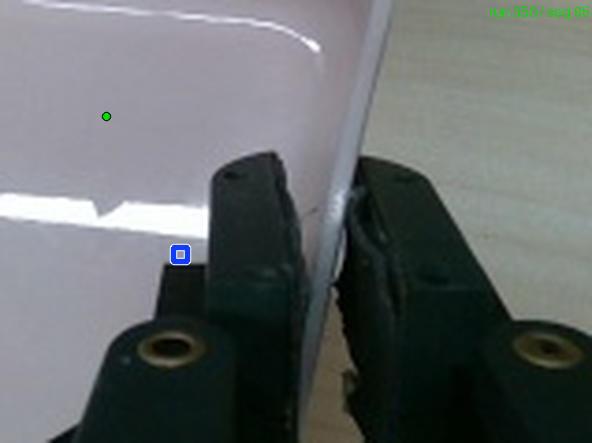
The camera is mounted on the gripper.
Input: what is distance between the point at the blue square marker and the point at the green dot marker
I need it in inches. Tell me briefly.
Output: 1.4 in or so.
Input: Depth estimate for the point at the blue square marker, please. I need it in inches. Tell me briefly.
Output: Around 6.6 in.
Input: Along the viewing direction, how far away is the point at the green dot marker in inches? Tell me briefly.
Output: Roughly 7.0 in from the viewpoint.
